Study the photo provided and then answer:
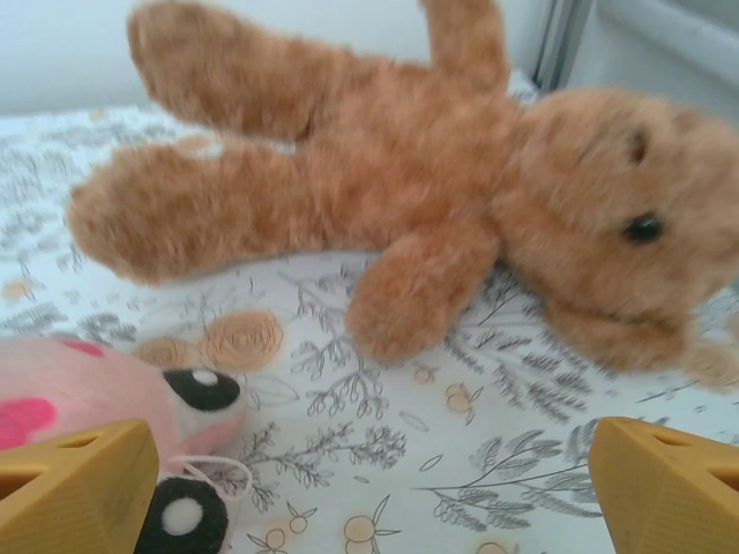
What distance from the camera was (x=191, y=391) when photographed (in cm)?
15.9

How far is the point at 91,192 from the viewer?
0.644 feet

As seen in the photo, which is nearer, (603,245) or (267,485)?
(267,485)

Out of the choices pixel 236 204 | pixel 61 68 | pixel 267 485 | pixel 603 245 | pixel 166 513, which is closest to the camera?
pixel 166 513

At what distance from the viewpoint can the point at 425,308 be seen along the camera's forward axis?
0.198 meters

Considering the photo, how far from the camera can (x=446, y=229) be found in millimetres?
215

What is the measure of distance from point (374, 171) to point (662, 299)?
0.465ft

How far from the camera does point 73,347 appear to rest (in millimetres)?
136

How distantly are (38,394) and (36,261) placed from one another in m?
0.191

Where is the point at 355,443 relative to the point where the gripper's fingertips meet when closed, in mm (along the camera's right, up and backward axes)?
(-7, -35, -93)

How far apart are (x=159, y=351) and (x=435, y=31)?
214 mm

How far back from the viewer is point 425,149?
0.700ft

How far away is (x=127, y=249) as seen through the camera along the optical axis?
20.0 cm

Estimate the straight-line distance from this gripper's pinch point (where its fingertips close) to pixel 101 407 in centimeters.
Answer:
8.0

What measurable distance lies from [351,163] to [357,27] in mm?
289

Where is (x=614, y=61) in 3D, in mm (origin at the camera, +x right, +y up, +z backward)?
(239, 210, -441)

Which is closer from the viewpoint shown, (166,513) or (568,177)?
(166,513)

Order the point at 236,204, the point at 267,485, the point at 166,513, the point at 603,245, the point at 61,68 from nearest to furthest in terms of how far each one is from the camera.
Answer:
1. the point at 166,513
2. the point at 267,485
3. the point at 603,245
4. the point at 236,204
5. the point at 61,68

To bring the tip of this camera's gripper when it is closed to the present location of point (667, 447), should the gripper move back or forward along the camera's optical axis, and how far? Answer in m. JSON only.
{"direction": "back", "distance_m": 0.017}

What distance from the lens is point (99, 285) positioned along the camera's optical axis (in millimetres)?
251

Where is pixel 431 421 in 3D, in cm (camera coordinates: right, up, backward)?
(2.6, -6.2, -19.3)

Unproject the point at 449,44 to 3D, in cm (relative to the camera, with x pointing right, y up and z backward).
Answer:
(4.1, 12.0, -23.5)

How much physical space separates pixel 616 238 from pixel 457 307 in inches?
2.90

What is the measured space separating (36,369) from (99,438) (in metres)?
0.058

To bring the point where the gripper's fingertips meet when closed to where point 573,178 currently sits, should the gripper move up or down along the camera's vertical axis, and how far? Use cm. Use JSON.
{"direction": "up", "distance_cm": 7.4}

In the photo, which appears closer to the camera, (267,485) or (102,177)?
(267,485)

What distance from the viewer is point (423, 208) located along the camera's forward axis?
21.7 cm
